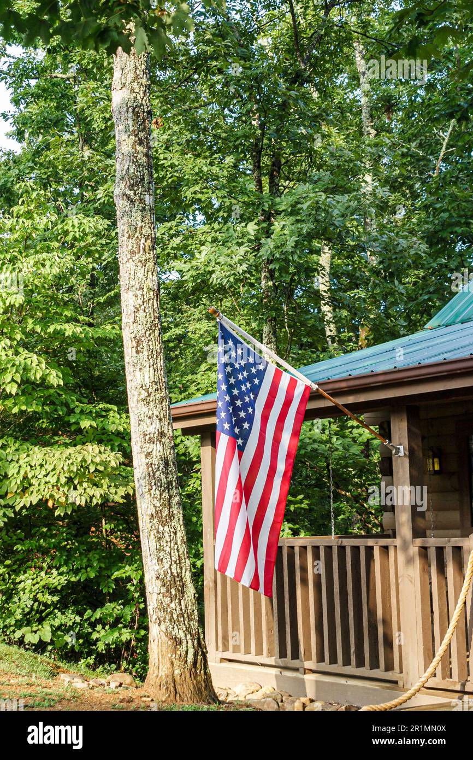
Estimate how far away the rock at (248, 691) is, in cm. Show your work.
Edges: (235, 696), (258, 683)
Real size ≈ 25.4 cm
Apparent size = sqrt((258 - 235)^2 + (696 - 683)^2) = 26 px
Focal length ≈ 750 px
Distance from the camera = focal length * real size / apparent size = 750 * 25.4 / 26 = 732.7 cm
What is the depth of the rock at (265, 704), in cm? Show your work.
Edges: (246, 704), (279, 704)
Real size ≈ 29.8 cm
Apparent size = 279 - 246 = 33 px
Distance from the camera = focal length * real size / apparent size = 750 * 29.8 / 33 = 677.3 cm
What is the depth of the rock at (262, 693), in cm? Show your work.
Edges: (252, 696), (274, 689)
Real size ≈ 22.2 cm
Apparent size = sqrt((274 - 252)^2 + (696 - 689)^2) = 23 px
Distance from the camera = focal length * real size / apparent size = 750 * 22.2 / 23 = 723.9 cm
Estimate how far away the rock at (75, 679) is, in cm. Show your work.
Edges: (59, 677), (87, 681)
Real size ≈ 27.5 cm
Apparent size = sqrt((87 - 59)^2 + (681 - 677)^2) = 28 px
Distance from the camera = focal length * real size / apparent size = 750 * 27.5 / 28 = 736.6 cm
